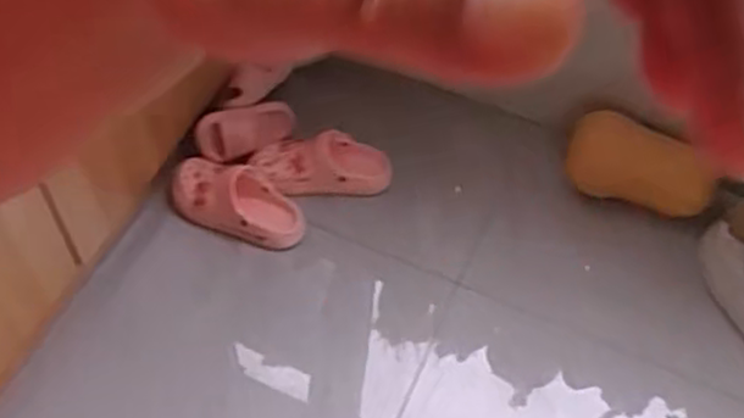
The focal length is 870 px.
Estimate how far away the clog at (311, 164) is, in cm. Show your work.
Edge pixels: (248, 164), (390, 162)
True span: about 24.5 cm
Span in pixels = sqrt((390 - 248)^2 + (164 - 162)^2) = 142 px
Distance = focal length * true span / span in pixels = 870 * 24.5 / 142 = 150.1 cm
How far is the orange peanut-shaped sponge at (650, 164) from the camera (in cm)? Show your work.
Edge pixels: (567, 143), (715, 193)
True span: about 25.8 cm
Span in pixels = sqrt((715 - 567)^2 + (193 - 143)^2) = 156 px
Distance = focal length * true span / span in pixels = 870 * 25.8 / 156 = 143.9 cm
